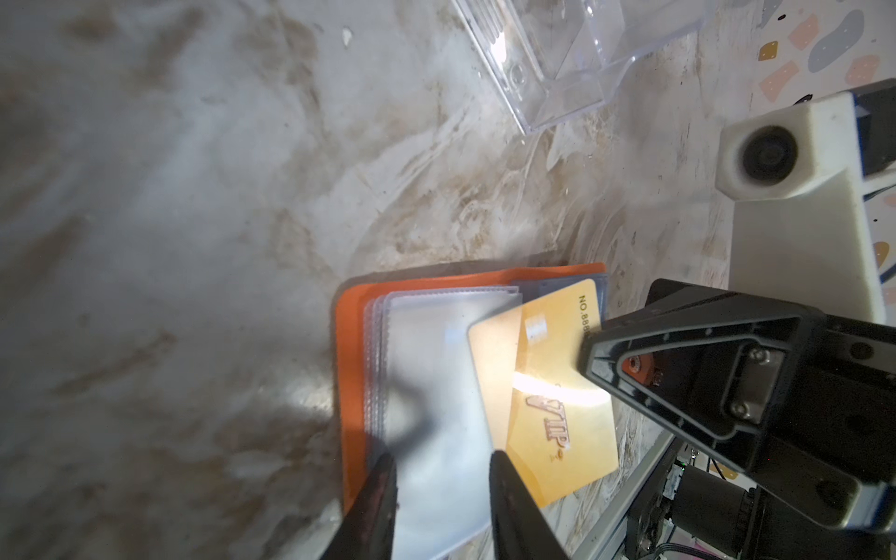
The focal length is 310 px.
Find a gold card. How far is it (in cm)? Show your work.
Position in the image: (561, 434)
Opposite edges: (541, 297), (568, 494)
Apparent size = sqrt((568 - 541)^2 + (494 - 297)^2) = 199 px
Real size ≈ 8.3 cm
Distance from the camera = focal length * real size / apparent size = 310 * 8.3 / 199 = 12.9 cm
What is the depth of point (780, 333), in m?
0.118
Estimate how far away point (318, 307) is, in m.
0.085
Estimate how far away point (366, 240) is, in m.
0.091
